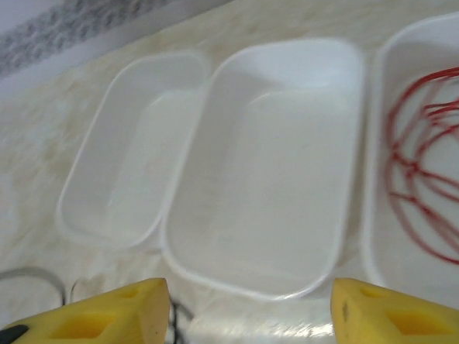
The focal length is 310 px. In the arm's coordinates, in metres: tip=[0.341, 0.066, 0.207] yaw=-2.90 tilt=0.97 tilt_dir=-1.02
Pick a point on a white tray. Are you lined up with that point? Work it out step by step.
White tray: at (253, 228)
Spot straight below the gripper: (343, 314)
Gap right in the picture ~ -0.079 m
Gap up in the picture ~ 0.082 m
Picture right, in the arm's axes = (cos(yaw), sin(yaw)) = (cos(-2.90), sin(-2.90)) = (-0.971, -0.239)
Picture up, in the arm's axes = (-sin(yaw), cos(yaw)) = (0.239, -0.971)
Move = gap right * picture right + gap up * picture up = -0.079 * (-0.971, -0.239) + 0.082 * (0.239, -0.971) = (0.096, -0.061) m
Target = tip + move = (0.341, 0.066) + (0.096, -0.061) = (0.437, 0.005) m
Length of the move = sqrt(0.096**2 + (-0.061)**2) = 0.114 m
Lined up (within 0.02 m)? 0.114 >= 0.02, so no
